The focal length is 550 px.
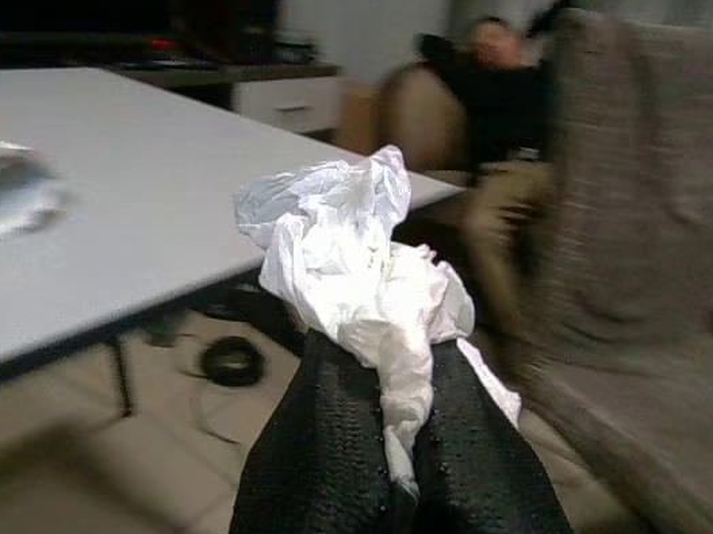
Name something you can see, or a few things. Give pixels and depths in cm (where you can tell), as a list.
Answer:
- black cable [230,360]
- person [508,80]
- crumpled white tissue [356,257]: 9.4 cm

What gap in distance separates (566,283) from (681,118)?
1.017 feet

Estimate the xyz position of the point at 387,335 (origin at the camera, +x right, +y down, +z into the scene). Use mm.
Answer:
(4, 9, 75)

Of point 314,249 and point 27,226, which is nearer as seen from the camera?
point 314,249

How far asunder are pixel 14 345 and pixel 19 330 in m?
0.012

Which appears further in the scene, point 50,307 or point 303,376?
point 50,307

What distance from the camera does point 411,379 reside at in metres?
0.068

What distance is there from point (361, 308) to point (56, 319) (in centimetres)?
24.5

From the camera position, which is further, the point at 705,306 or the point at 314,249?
the point at 705,306

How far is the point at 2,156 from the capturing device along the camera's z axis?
0.354 meters

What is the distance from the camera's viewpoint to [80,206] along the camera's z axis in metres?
0.395

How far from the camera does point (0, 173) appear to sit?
0.361m

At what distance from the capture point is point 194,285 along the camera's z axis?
318 mm

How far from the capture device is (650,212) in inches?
32.73

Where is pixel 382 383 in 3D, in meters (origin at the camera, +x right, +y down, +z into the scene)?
(0.003, 0.014, 0.068)

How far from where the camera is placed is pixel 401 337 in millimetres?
74

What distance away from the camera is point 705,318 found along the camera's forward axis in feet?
2.971
